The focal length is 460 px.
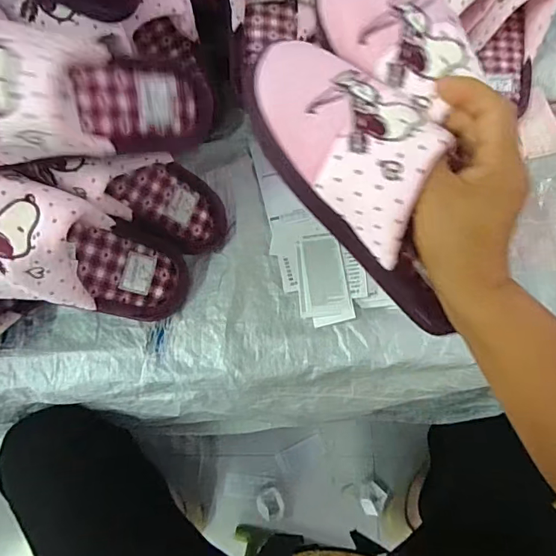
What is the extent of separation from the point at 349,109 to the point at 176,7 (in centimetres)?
23.6

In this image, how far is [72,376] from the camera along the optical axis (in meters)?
0.413

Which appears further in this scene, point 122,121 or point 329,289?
point 329,289

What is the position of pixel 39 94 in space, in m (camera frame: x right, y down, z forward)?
(-0.140, -0.107, 0.270)

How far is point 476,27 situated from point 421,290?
0.366 m

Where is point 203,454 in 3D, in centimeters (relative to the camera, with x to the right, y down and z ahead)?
(-14.2, 33.7, 88.2)

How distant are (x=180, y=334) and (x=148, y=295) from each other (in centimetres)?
4.6

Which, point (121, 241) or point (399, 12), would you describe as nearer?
point (399, 12)

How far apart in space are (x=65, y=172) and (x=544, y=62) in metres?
0.565

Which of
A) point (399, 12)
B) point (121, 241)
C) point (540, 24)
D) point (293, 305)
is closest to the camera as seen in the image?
point (399, 12)

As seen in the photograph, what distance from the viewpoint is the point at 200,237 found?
0.457 meters

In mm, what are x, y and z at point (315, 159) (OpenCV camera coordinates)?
(24, -77, 297)

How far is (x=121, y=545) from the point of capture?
0.518 meters

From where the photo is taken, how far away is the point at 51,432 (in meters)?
0.525

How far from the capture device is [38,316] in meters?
0.438

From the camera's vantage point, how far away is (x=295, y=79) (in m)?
0.306

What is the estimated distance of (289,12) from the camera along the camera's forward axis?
1.527 feet

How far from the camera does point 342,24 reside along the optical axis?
326 mm

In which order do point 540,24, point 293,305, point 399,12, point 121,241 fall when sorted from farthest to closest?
point 540,24 > point 293,305 > point 121,241 > point 399,12

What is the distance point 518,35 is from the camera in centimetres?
54.3

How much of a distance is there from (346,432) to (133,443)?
467mm

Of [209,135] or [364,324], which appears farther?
[209,135]

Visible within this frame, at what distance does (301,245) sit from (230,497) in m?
0.586
